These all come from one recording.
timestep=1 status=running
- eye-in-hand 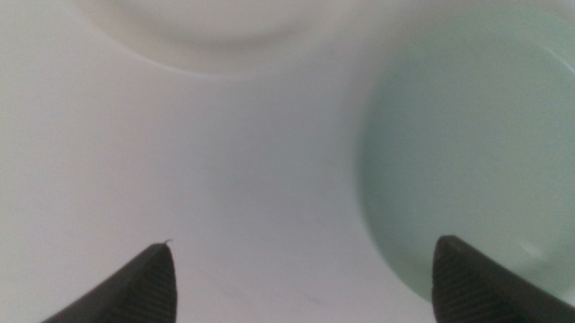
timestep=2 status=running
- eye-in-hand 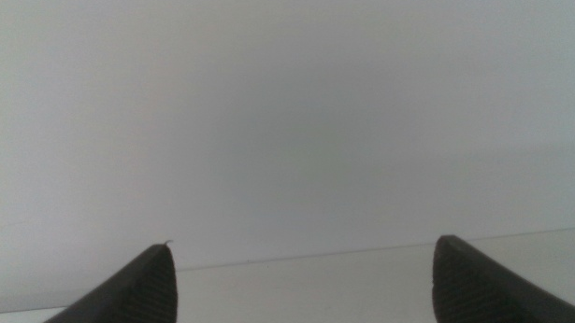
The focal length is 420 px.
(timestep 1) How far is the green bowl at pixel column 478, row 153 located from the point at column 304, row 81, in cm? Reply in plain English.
Around 11.9cm, point to point.
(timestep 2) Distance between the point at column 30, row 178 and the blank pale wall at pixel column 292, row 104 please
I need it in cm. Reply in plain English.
It's about 40.0cm.
